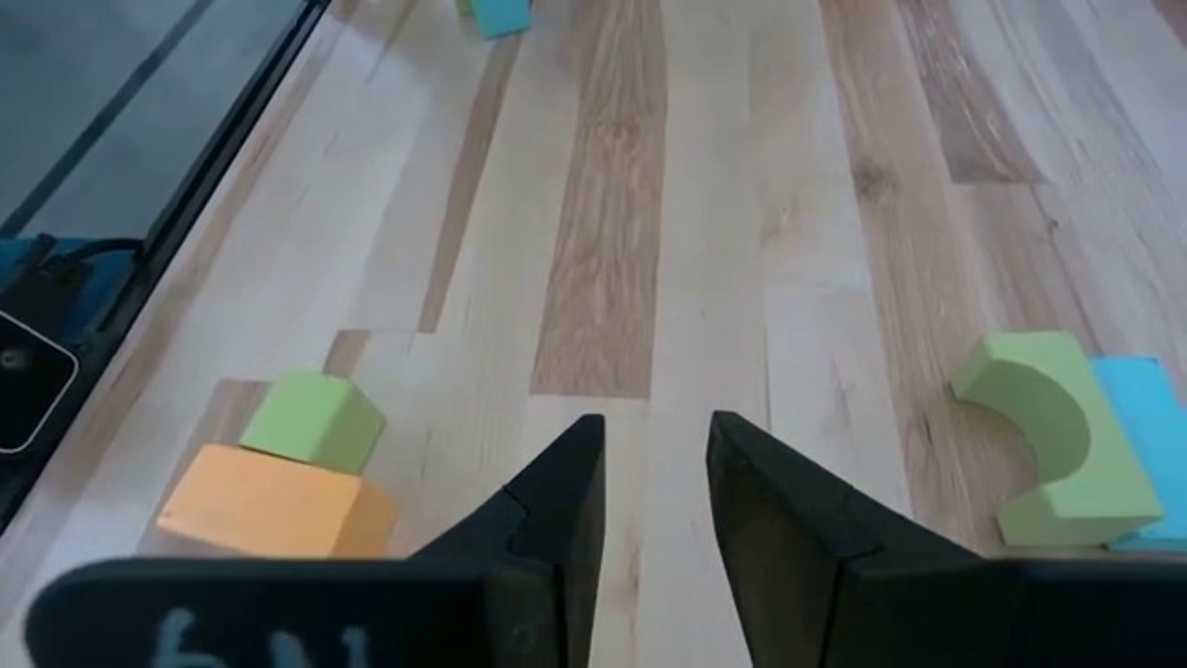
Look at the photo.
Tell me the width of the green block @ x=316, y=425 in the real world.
Maybe 1.5 inches.

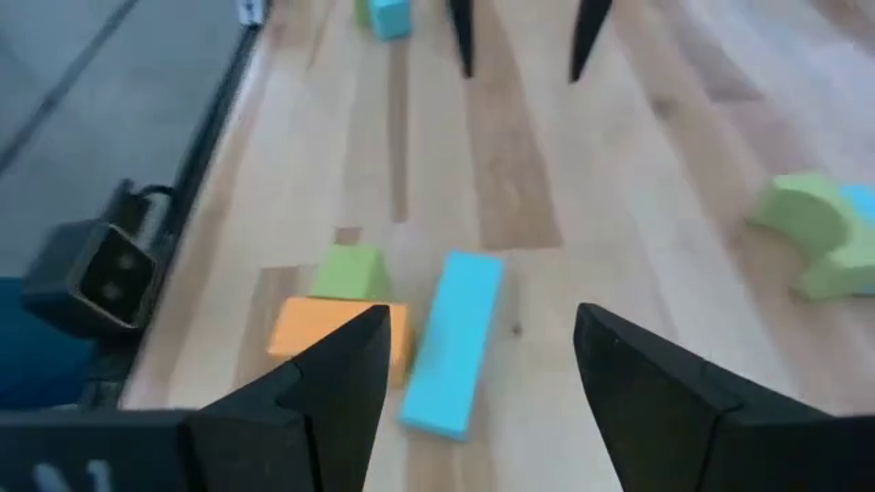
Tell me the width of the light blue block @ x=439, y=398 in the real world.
Maybe 1.2 inches.

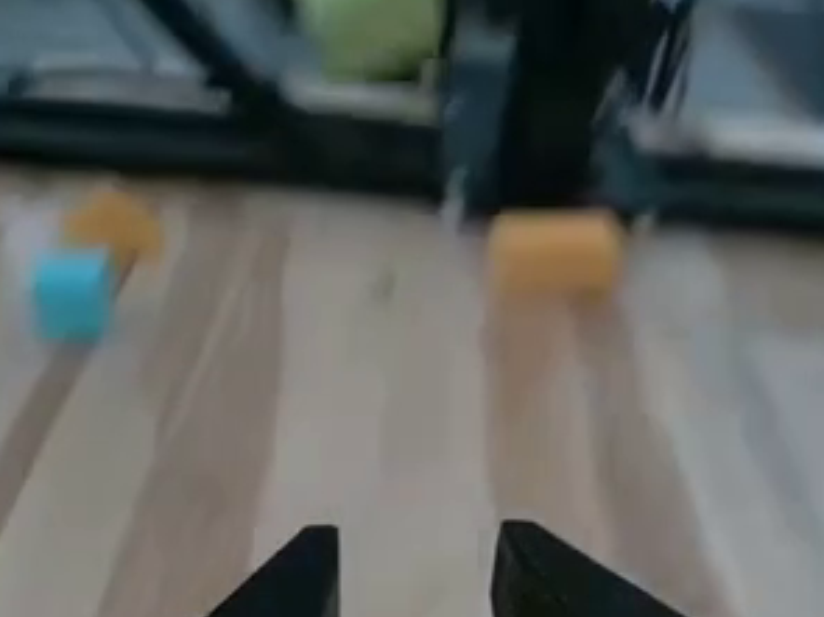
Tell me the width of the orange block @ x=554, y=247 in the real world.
Maybe 1.6 inches.

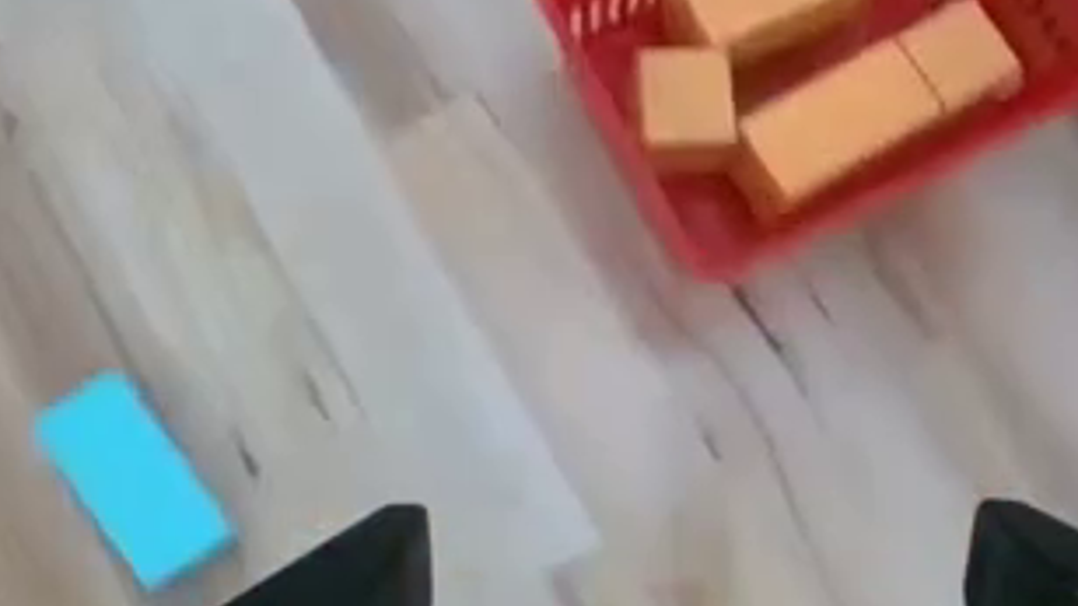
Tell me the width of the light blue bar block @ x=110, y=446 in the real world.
Maybe 1.2 inches.

